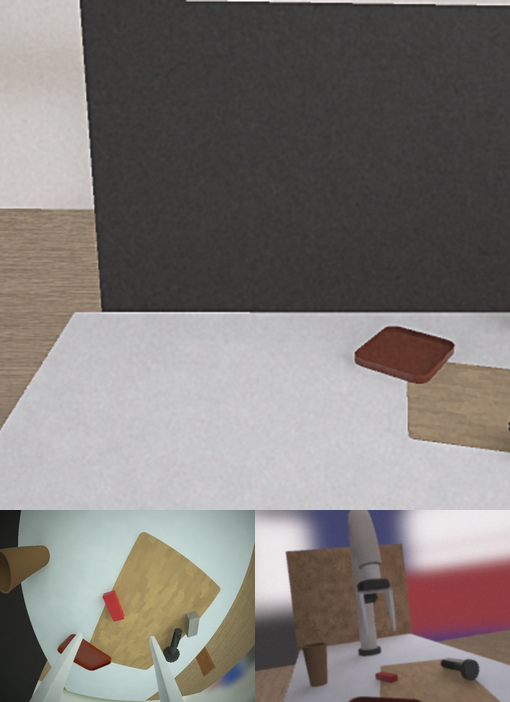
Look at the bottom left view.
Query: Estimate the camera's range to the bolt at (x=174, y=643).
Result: Approximately 10.1 inches.
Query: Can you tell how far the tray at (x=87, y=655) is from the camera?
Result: Approximately 12.8 inches.
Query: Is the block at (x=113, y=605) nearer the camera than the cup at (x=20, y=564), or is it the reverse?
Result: The cup.
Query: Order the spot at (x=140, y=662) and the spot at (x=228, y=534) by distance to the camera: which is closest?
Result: The spot at (x=228, y=534).
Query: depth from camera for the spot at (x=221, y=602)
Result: Approximately 9.2 inches.
